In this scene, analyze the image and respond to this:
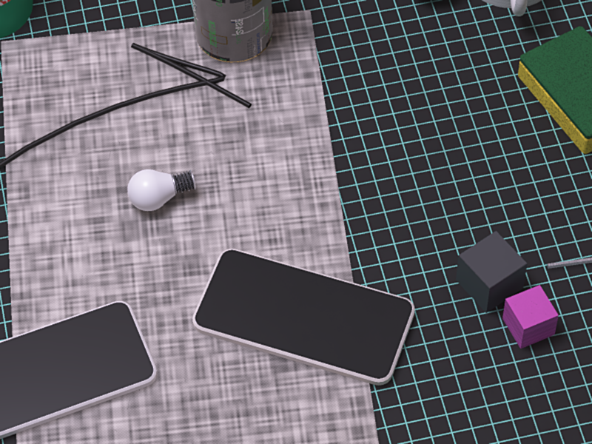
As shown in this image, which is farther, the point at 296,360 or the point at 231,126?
the point at 231,126

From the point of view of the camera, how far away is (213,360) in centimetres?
141.8

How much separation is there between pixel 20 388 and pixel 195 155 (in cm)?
25.2

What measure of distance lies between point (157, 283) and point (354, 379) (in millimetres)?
176

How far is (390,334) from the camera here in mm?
1419

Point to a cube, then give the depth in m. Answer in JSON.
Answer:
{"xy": [530, 317], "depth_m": 1.402}

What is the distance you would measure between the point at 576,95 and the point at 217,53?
0.988 feet

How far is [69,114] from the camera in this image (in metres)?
1.549

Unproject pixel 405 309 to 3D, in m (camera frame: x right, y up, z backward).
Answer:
(0.085, -0.067, -1.431)

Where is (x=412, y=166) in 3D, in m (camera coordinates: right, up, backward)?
(0.095, 0.046, -1.516)

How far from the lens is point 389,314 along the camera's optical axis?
1428mm

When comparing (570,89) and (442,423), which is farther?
(570,89)

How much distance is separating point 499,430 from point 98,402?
301 mm

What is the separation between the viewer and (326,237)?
1.478 meters

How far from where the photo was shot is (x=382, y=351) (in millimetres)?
1411

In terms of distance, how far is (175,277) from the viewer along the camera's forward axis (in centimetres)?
145.9

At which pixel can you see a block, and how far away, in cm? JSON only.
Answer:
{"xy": [490, 271], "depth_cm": 141.6}

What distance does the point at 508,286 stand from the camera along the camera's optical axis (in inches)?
56.23

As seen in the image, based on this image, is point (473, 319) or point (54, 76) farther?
point (54, 76)
